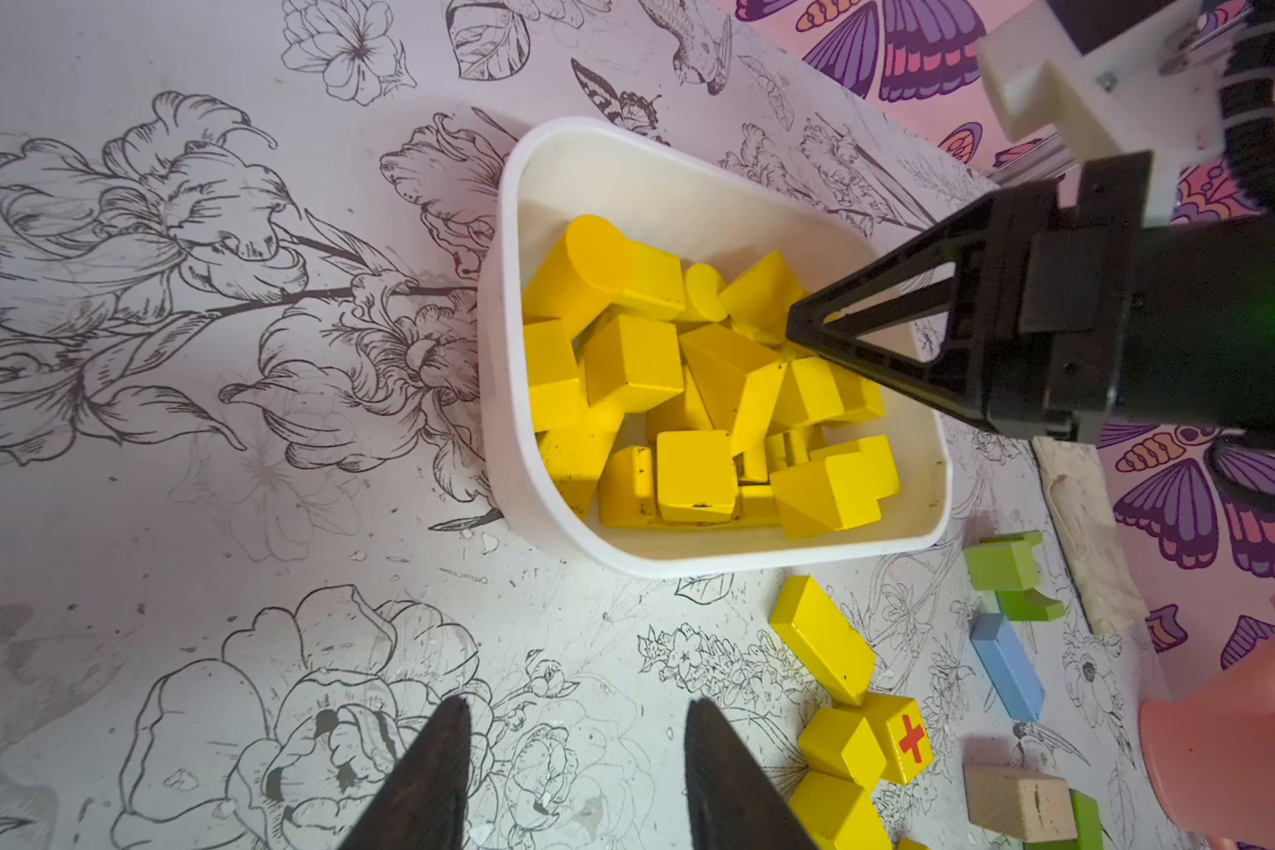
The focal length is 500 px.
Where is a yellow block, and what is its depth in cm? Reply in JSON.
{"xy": [813, 629], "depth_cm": 25.7}
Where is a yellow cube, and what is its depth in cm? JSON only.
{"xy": [693, 466], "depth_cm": 20.4}
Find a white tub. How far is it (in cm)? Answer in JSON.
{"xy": [584, 166], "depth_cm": 20.7}
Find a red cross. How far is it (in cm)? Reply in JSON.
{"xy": [914, 738], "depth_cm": 25.2}
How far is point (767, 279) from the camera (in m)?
0.241
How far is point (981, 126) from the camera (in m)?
0.585
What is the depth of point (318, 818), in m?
0.154
